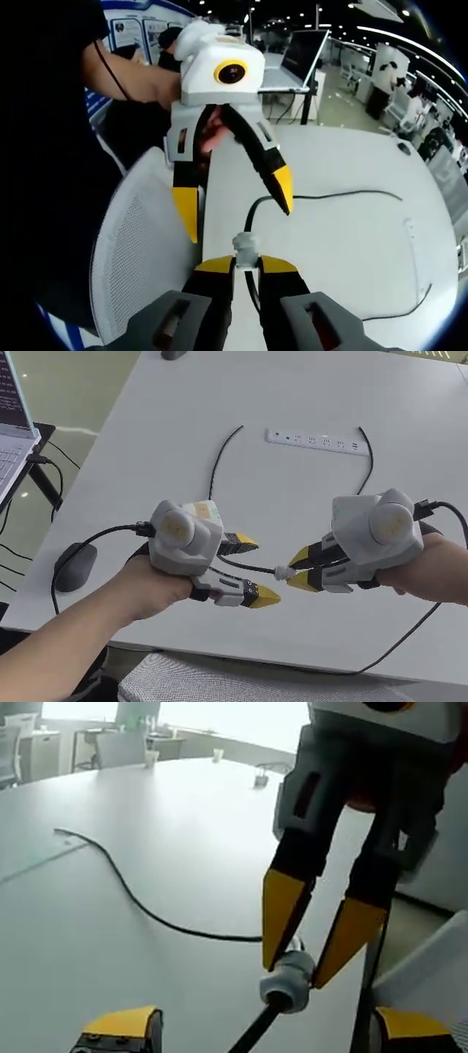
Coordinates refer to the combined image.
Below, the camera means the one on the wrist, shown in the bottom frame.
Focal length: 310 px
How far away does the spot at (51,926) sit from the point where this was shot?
roughly 14.4 inches

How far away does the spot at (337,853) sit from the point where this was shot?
roughly 32.0 inches

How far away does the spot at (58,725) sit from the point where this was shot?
roughly 143.4 inches

